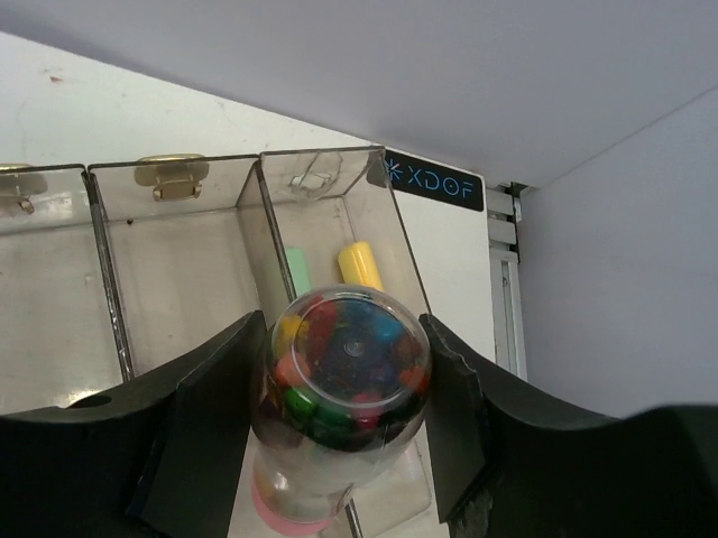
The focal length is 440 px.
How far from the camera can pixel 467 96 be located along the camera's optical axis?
30.9 cm

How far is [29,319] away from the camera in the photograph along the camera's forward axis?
22.4 cm

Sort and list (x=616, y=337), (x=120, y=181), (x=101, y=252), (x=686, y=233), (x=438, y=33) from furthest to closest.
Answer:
(x=616, y=337) → (x=686, y=233) → (x=438, y=33) → (x=120, y=181) → (x=101, y=252)

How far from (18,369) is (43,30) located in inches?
8.00

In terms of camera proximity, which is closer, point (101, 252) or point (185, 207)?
point (101, 252)

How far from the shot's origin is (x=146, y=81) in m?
0.29

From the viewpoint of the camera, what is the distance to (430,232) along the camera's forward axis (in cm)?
35.1

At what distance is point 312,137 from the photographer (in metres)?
0.33

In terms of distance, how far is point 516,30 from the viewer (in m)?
0.25

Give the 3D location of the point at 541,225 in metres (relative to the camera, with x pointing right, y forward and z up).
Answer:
(0.171, 0.411, 0.047)

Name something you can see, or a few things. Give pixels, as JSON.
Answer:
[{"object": "clear compartmented plastic tray", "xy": [169, 281]}]

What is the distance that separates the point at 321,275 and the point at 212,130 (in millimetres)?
123

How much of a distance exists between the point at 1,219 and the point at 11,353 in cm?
6.8

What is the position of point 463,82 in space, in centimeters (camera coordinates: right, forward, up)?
(7.0, 29.5, 13.0)

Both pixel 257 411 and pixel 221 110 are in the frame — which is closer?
pixel 257 411

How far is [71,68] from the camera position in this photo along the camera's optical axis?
269 millimetres

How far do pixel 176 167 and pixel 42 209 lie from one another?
69 millimetres

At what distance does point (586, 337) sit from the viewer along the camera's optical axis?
350mm
